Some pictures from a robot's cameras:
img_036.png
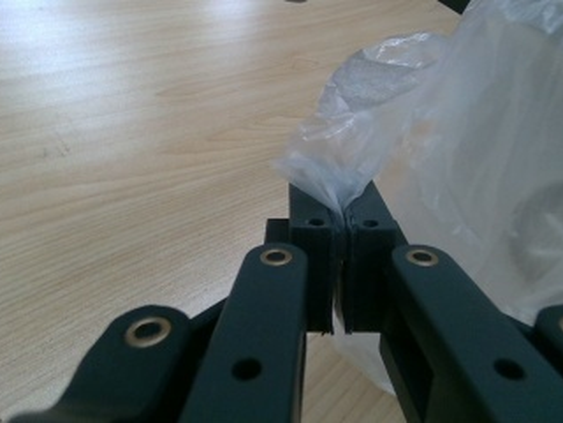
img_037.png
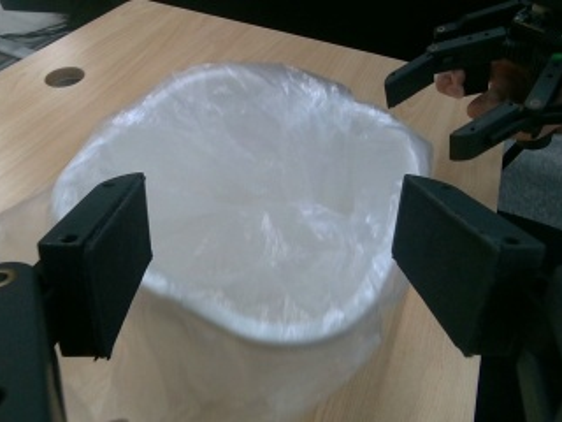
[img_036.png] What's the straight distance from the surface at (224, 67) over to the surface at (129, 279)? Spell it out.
Eight inches
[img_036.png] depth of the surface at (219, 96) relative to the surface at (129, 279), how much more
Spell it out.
Four inches
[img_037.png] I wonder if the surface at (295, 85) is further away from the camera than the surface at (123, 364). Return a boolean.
False
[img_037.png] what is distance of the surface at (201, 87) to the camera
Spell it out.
Seven inches
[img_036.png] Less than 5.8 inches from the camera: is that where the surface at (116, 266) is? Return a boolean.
False
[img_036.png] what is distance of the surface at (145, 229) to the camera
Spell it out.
Eight inches
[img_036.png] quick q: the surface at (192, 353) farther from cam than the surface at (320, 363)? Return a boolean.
False
